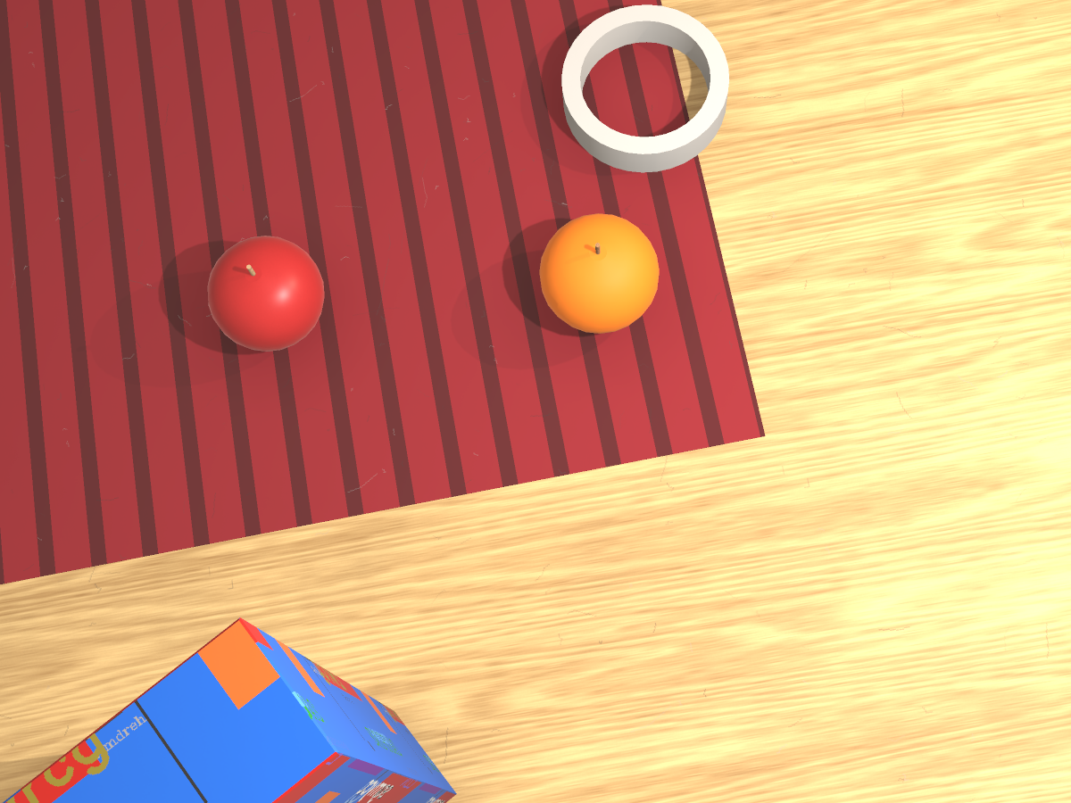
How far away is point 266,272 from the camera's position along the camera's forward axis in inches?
31.81

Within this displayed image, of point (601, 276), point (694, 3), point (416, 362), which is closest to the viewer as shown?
point (601, 276)

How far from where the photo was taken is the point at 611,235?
801mm

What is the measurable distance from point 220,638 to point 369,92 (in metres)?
0.50

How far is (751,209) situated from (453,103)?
0.19 m

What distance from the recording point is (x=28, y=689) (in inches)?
31.87

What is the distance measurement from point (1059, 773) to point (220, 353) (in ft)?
1.68

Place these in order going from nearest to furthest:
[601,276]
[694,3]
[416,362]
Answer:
[601,276] < [416,362] < [694,3]

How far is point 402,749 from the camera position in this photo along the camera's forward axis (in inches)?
26.41

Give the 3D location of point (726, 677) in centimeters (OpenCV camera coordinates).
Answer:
(10.1, 14.7, 78.8)

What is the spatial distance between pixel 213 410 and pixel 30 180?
19.2cm

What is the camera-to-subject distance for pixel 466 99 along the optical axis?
0.90 m

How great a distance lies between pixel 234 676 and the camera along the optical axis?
0.47m

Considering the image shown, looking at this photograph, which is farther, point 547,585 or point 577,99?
point 577,99

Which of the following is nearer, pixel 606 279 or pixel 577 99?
pixel 606 279

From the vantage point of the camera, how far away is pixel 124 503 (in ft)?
2.75

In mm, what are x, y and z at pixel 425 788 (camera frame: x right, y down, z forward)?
(-50, 176, 675)

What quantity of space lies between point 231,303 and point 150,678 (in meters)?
0.21

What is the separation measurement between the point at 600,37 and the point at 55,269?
1.151 ft

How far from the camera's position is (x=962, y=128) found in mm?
872

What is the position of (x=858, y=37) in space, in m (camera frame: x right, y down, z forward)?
(0.194, -0.219, 0.894)

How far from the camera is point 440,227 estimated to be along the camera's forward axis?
2.868 feet

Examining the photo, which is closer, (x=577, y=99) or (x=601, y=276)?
(x=601, y=276)
